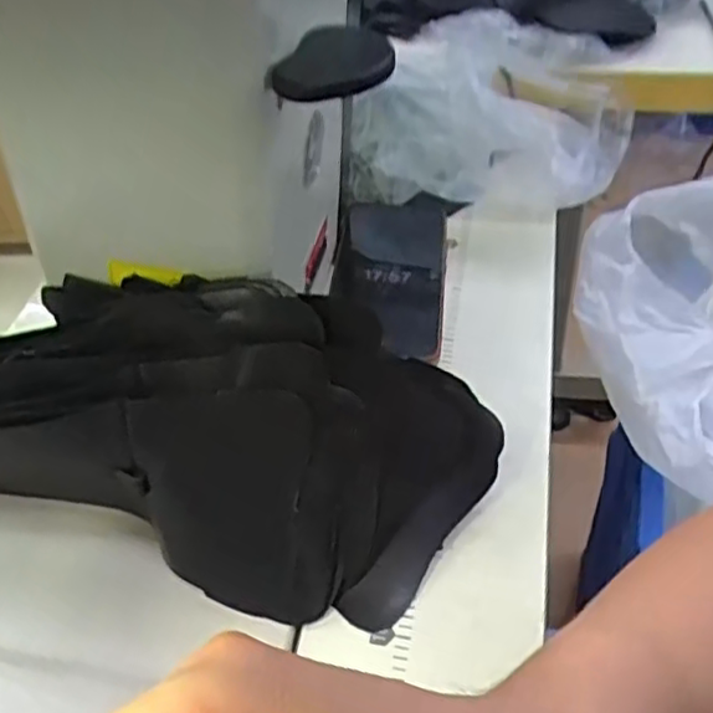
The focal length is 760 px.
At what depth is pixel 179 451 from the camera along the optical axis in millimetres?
348

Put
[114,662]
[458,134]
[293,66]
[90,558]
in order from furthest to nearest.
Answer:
[458,134], [90,558], [114,662], [293,66]

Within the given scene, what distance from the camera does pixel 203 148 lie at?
16.48 inches

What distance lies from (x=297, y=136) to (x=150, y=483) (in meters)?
0.191

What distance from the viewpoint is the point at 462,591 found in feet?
1.210

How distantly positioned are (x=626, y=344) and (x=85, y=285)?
39.3 cm

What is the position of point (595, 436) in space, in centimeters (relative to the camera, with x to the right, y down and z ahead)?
(41.8, 14.0, 132.3)

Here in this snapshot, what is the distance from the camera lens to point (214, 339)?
1.139ft

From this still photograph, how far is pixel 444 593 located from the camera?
0.368 m

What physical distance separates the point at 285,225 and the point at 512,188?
0.207 metres

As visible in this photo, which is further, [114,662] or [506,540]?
[506,540]

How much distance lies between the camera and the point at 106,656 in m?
0.344

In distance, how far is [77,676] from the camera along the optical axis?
33.4 centimetres

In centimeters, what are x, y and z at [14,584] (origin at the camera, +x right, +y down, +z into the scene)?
(-16.6, 11.1, 36.7)

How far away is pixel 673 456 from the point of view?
527 mm

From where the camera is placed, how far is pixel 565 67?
0.713m

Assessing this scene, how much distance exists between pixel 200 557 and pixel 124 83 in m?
0.257

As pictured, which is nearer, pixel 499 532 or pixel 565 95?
pixel 499 532

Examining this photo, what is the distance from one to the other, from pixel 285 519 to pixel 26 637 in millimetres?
129

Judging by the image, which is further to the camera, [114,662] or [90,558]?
[90,558]

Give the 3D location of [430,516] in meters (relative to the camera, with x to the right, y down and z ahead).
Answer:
(0.036, 0.078, 0.371)

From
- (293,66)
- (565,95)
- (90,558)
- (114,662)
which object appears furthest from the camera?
(565,95)

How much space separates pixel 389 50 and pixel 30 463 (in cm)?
25.1
